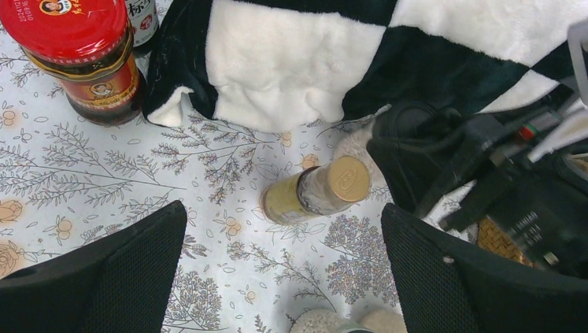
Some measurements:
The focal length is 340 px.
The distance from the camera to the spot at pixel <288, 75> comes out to 308 mm.
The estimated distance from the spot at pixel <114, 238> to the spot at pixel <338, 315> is 288 mm.
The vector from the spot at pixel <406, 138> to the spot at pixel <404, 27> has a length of 87 mm.
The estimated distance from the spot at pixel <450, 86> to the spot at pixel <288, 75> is 152 mm.
